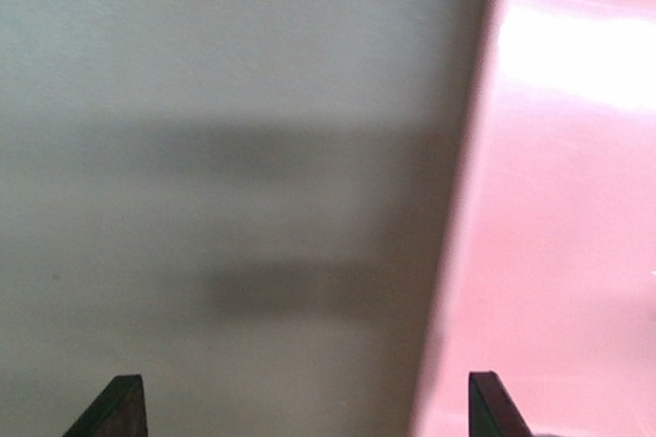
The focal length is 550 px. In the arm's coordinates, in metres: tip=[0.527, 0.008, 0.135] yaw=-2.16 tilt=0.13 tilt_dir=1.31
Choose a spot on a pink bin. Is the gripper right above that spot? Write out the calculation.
Pink bin: at (619, 266)
Where the gripper would land: (352, 253)
Gap right in the picture ≈ 0.141 m
Gap up in the picture ≈ -0.006 m
Picture right, in the arm's axes = (cos(yaw), sin(yaw)) = (cos(-2.16), sin(-2.16)) = (-0.556, -0.831)
Picture up, in the arm's axes = (-sin(yaw), cos(yaw)) = (0.831, -0.556)
Move = gap right · picture right + gap up · picture up = 0.141 · (-0.556, -0.831) + (-0.006) · (0.831, -0.556) = (-0.083, -0.114) m
New position = tip + move = (0.527, 0.008) + (-0.083, -0.114) = (0.444, -0.106) m
Length of the move = √((-0.083)² + (-0.114)²) = 0.141 m
Lined up (within 0.02 m)? 0.141 ≥ 0.02, so no
